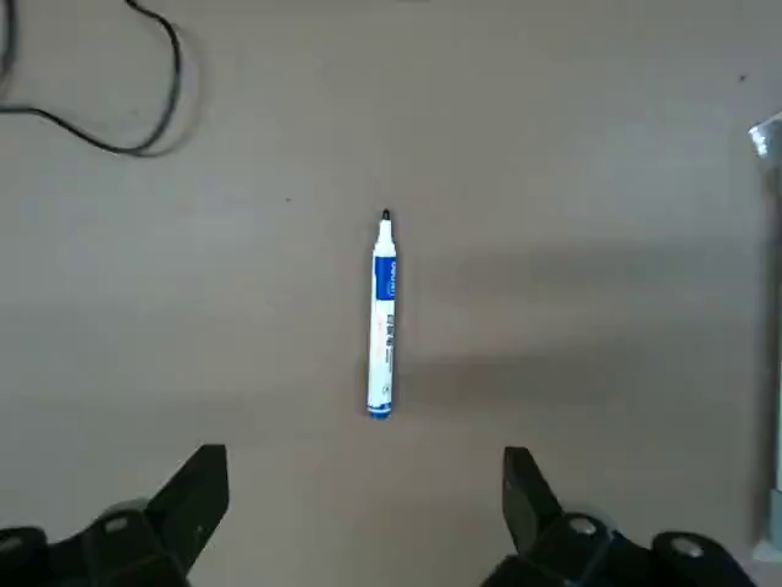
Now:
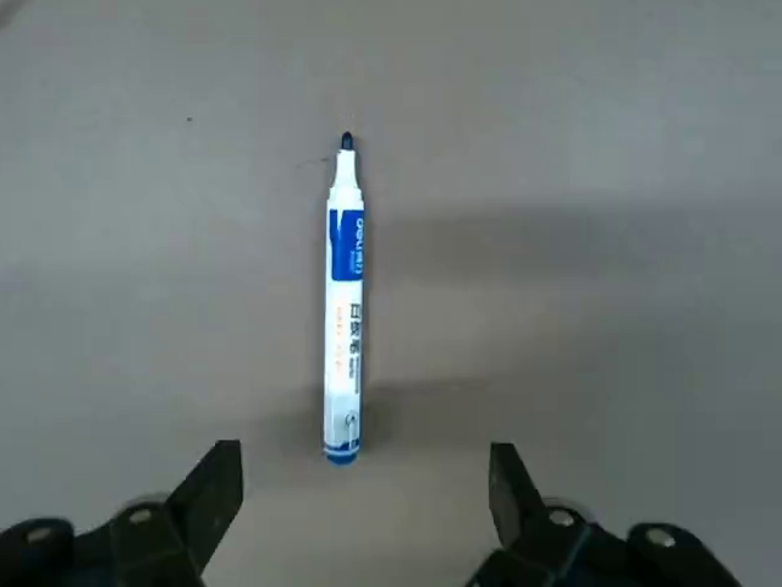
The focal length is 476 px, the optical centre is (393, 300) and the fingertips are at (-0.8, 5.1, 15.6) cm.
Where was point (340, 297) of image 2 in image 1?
[380, 310]
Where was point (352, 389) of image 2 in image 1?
[387, 370]
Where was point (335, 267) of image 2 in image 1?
[378, 290]
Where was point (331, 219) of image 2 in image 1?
[376, 262]
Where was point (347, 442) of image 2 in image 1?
[383, 404]
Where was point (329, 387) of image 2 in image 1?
[372, 367]
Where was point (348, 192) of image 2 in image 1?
[386, 246]
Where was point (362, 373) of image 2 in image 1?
[394, 359]
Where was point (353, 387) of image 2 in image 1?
[388, 368]
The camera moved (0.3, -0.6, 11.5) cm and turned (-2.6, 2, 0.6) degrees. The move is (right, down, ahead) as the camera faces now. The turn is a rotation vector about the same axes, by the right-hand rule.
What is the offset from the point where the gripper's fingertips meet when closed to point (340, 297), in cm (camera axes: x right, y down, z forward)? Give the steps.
Match in image 1: (380, 310)
Lens distortion: small, but there's too little parallax to triangulate reliably
Depth by eye ≈ 19.1 cm
Right of the camera = (x − centre x) × depth / focal length = (340 − 393) × 19.1 / 476 = -2.1 cm
Down from the camera = (y − centre y) × depth / focal length = (297 − 300) × 19.1 / 476 = -0.1 cm
From the fingertips = (right, down, depth) − fingertips = (-2.1, -0.1, 19.1) − (-0.8, 5.1, 15.6) = (-1.3, -5.2, 3.5) cm
Between the fingers? no
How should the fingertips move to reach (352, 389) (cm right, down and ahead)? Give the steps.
Match in image 1: (387, 370)
Lens distortion: small
Corrected for the turn = (387, 370) rotated by (2.6, -2, -0.6) degrees = (371, 348)
Disparity in y = 348 − 389 = -41 px
Pixels from centre = 348 − 300 = 48 px
Depth = (focal length × move down − pixels from centre × move ahead) / disparity = (476 × (-0.6) − 48 × 11.5) / (-41) = (-285.6 − 552) / (-41) = -837.6 / (-41) = 20.4 cm
Right of the camera = (x − centre x) × depth / focal length = (352 − 393) × 20.4 / 476 = -1.8 cm
Down from the camera = (y − centre y) × depth / focal length = (389 − 300) × 20.4 / 476 = 3.8 cm
From the fingertips = (right, down, depth) − fingertips = (-1.8, 3.8, 20.4) − (-0.8, 5.1, 15.6) = (-1.0, -1.3, 4.8) cm
Between the fingers? no
